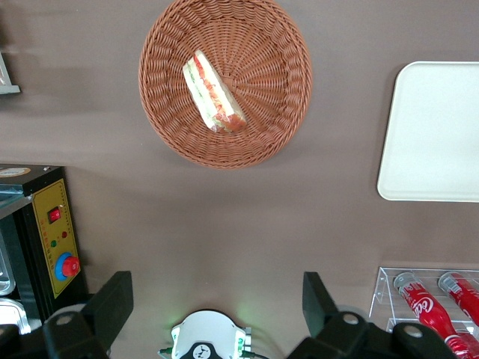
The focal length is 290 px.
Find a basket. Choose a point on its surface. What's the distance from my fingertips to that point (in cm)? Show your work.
Where the fingertips would meet: pixel (220, 276), depth ≈ 16.3 cm
Basket: pixel (250, 39), depth ≈ 50.0 cm
Ahead = object depth − fingertip depth = 50.0 − 16.3 = 33.7 cm
Right of the fingertips ≈ 2.7 cm
Down from the fingertips ≈ -30.2 cm
Distance = √(ahead² + right² + down²) = √(33.7² + 2.7² + (-30.2)²) = 45.3 cm
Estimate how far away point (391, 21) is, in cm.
49.3
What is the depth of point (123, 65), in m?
0.534
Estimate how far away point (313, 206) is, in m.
0.616
